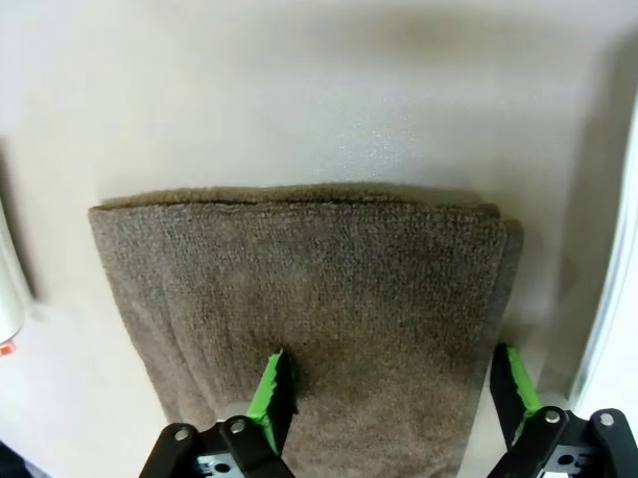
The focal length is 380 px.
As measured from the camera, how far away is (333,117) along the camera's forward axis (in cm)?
11.6

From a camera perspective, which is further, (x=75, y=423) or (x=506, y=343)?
(x=75, y=423)

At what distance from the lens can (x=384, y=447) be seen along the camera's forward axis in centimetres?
15.1

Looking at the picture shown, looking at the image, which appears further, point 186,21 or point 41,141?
point 41,141

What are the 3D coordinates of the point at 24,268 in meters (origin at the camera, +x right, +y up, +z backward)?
(-0.185, -0.017, -0.188)

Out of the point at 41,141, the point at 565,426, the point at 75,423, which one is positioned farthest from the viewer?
the point at 75,423

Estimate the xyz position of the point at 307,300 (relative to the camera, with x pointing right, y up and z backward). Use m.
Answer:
(-0.004, -0.021, -0.131)

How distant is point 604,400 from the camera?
12.4 cm

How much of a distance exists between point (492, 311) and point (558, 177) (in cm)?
5.0

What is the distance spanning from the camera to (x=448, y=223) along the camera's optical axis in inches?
4.33

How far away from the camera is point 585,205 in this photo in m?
0.103

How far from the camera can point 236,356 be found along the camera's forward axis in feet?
0.486

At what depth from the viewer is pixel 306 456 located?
0.163 meters

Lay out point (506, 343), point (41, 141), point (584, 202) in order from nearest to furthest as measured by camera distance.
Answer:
point (584, 202) < point (506, 343) < point (41, 141)

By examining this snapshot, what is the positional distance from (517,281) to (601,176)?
0.153ft

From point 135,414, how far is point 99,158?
6.42 inches

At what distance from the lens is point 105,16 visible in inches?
4.68

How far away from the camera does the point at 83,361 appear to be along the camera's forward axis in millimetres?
203

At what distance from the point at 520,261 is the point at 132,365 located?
196 mm

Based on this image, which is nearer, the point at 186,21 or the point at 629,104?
the point at 629,104

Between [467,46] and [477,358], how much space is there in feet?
0.348

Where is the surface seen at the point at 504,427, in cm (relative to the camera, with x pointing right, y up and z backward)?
(5.9, -5.9, -10.0)

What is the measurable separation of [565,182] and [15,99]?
24.8 cm
